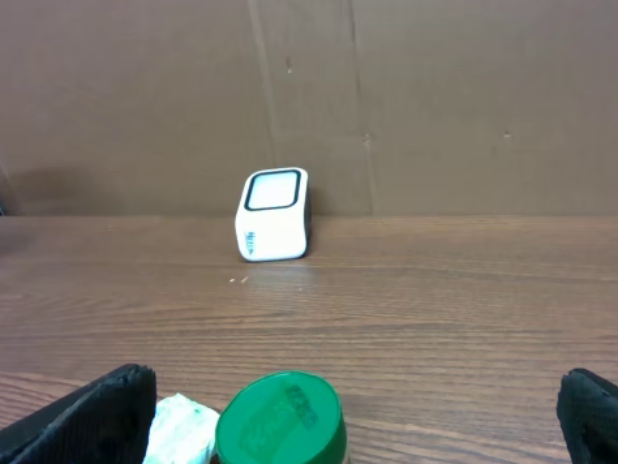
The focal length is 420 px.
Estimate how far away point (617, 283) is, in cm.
42.8
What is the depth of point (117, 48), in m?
0.656
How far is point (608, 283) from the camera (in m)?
0.429
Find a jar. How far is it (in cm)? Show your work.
Pixel: (279, 432)
Edges: (218, 420), (343, 420)
Span in the image = 343 - 218 = 125 px
Real span: about 6.6 cm
Distance = focal length * real span / span in the image = 420 * 6.6 / 125 = 22.2 cm
